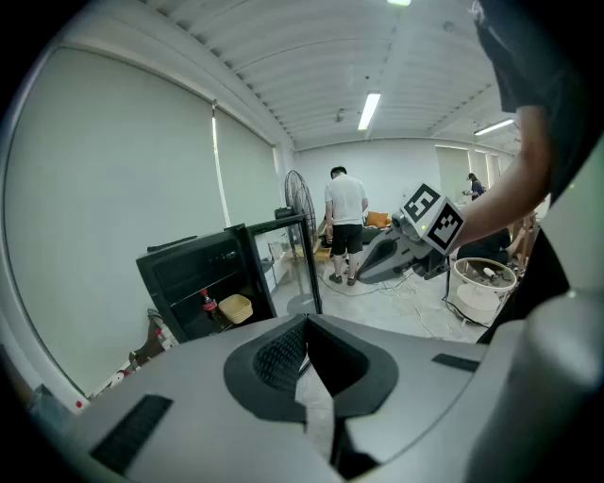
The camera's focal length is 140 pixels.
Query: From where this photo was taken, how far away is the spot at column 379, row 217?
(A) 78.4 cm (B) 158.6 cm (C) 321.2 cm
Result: C
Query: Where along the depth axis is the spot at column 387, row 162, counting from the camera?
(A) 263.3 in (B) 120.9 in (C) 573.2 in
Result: B
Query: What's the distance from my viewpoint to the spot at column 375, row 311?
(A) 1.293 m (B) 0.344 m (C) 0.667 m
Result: A
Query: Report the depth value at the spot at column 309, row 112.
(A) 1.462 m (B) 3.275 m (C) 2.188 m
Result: C
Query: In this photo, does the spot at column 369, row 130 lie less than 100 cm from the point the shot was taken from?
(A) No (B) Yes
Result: A
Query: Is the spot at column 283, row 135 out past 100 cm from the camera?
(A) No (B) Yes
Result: B
